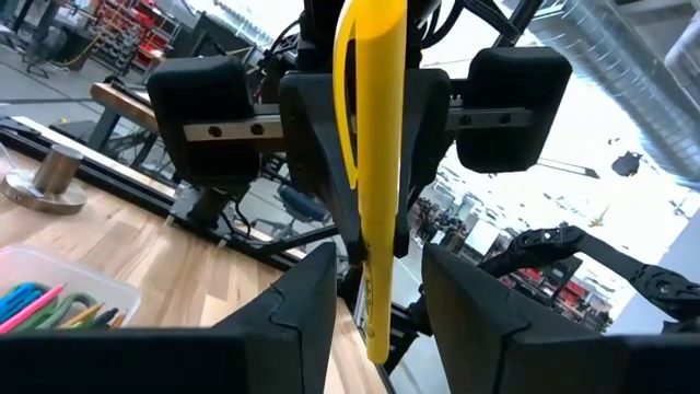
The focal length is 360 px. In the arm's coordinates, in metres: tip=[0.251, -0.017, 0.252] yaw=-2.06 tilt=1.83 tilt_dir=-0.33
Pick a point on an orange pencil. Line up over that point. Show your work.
Orange pencil: at (89, 313)
Where the gripper would land: (385, 262)
Error right in the picture ≈ -0.183 m
Error up in the picture ≈ 0.229 m, after correcting for the viewing angle (in raw pixels, the point is below the landing spot)
Picture right, in the arm's axes = (cos(yaw), sin(yaw)) = (cos(-2.06), sin(-2.06)) = (-0.470, -0.883)
Picture up, in the arm's axes = (-sin(yaw), cos(yaw)) = (0.883, -0.470)
Move = error right × picture right + error up × picture up = -0.183 × (-0.470, -0.883) + 0.229 × (0.883, -0.470) = (0.288, 0.054) m
Goal = tip + move = (0.251, -0.017) + (0.288, 0.054) = (0.539, 0.037) m
Distance to move = √(0.288² + 0.054²) = 0.293 m
Lined up already (within 0.02 m)? 0.293 ≥ 0.02, so no
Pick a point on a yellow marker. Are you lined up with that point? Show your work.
Yellow marker: at (373, 20)
Where the gripper would land: (385, 262)
Error right in the picture ≈ -0.034 m
Error up in the picture ≈ -0.032 m, after correcting for the viewing angle (in raw pixels, the point is above the landing spot)
Picture right, in the arm's axes = (cos(yaw), sin(yaw)) = (cos(-2.06), sin(-2.06)) = (-0.470, -0.883)
Picture up, in the arm's axes = (-sin(yaw), cos(yaw)) = (0.883, -0.470)
Move = error right × picture right + error up × picture up = -0.034 × (-0.470, -0.883) + (-0.032) × (0.883, -0.470) = (-0.012, 0.045) m
Goal = tip + move = (0.251, -0.017) + (-0.012, 0.045) = (0.239, 0.028) m
Distance to move = √((-0.012)² + 0.045²) = 0.047 m
Lined up (within 0.02 m)? 0.047 ≥ 0.02, so no
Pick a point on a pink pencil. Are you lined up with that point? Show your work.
Pink pencil: at (30, 310)
Where the gripper would land: (385, 262)
Error right in the picture ≈ -0.215 m
Error up in the picture ≈ 0.198 m, after correcting for the viewing angle (in raw pixels, the point is below the landing spot)
Picture right, in the arm's axes = (cos(yaw), sin(yaw)) = (cos(-2.06), sin(-2.06)) = (-0.470, -0.883)
Picture up, in the arm's axes = (-sin(yaw), cos(yaw)) = (0.883, -0.470)
Move = error right × picture right + error up × picture up = -0.215 × (-0.470, -0.883) + 0.198 × (0.883, -0.470) = (0.276, 0.097) m
Goal = tip + move = (0.251, -0.017) + (0.276, 0.097) = (0.527, 0.080) m
Distance to move = √(0.276² + 0.097²) = 0.293 m
Lined up (within 0.02 m)? 0.293 ≥ 0.02, so no
